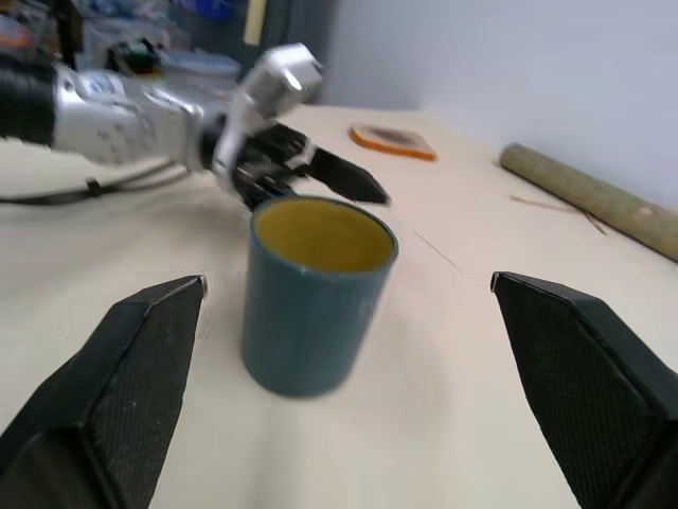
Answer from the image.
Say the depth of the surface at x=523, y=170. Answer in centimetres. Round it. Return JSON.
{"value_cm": 70}
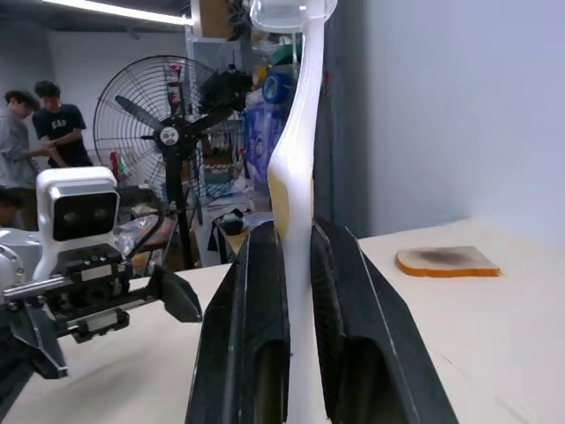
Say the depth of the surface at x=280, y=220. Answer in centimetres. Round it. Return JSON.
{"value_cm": 9}
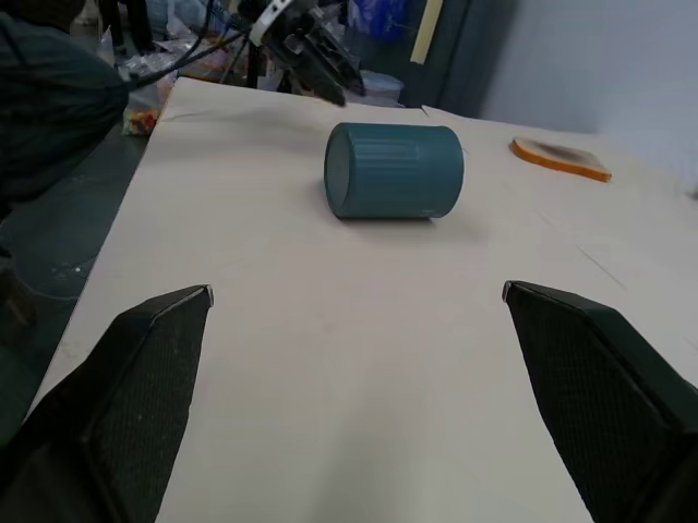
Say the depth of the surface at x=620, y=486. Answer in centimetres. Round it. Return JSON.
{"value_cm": 6}
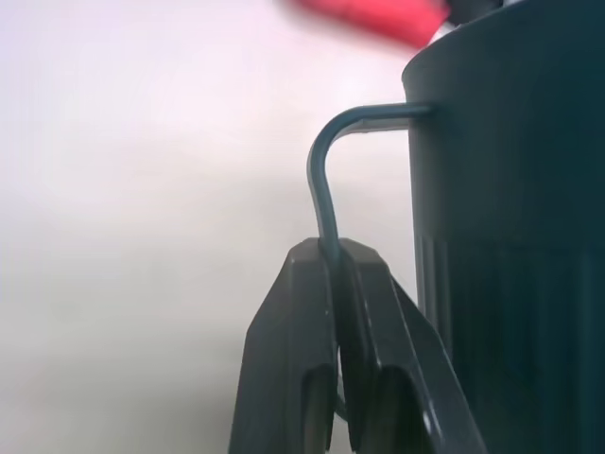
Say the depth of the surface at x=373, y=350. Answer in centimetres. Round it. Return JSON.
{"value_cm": 6}
